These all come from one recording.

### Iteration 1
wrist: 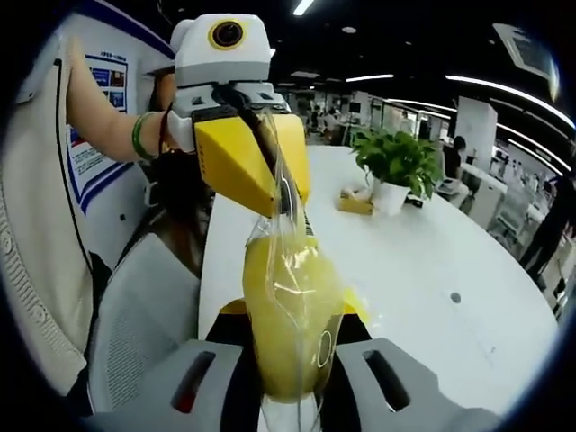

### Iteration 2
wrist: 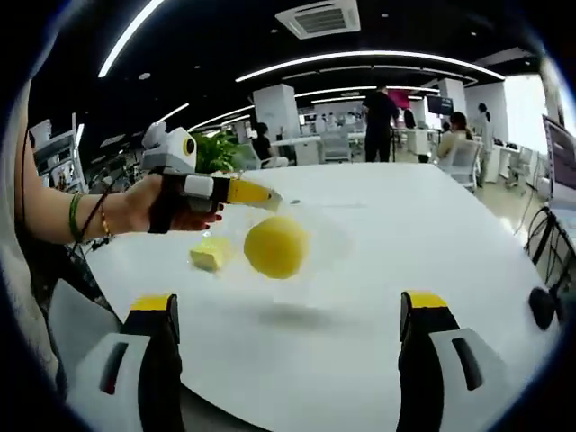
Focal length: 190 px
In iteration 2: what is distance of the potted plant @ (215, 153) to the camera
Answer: Roughly 77.1 cm
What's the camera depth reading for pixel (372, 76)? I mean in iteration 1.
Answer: Roughly 406.0 cm
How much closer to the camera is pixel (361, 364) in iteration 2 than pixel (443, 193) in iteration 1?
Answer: 191.1 cm
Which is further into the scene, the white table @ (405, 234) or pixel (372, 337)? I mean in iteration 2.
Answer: The white table @ (405, 234)
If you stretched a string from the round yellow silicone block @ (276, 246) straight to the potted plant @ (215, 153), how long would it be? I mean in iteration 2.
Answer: Roughly 71.3 cm
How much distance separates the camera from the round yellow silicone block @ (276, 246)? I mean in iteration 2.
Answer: Roughly 20.6 cm
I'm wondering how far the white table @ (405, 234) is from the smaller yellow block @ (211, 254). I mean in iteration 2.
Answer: Roughly 43.1 cm
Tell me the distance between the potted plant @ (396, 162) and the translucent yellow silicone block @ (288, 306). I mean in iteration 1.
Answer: Roughly 59.9 cm
